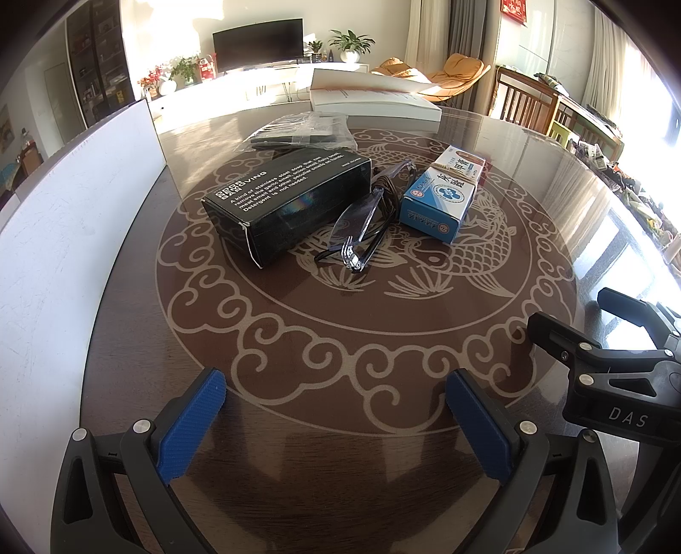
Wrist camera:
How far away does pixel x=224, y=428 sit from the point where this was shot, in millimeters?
Its depth is about 100 millimeters.
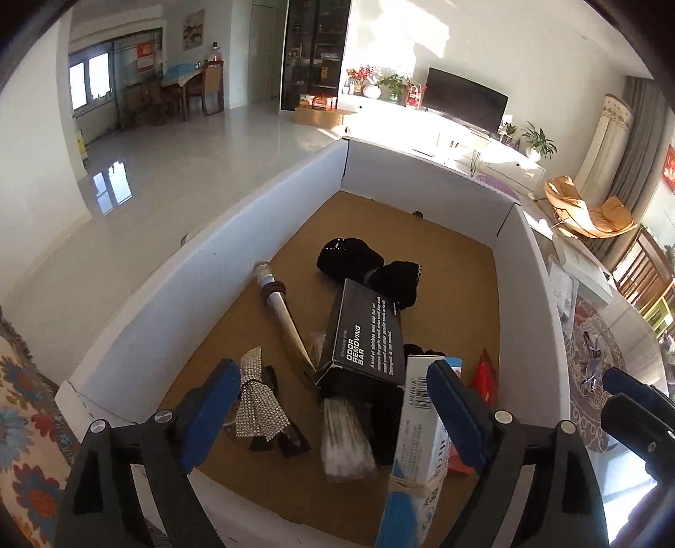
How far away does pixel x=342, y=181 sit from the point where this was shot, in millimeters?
Its depth is about 438 millimeters.
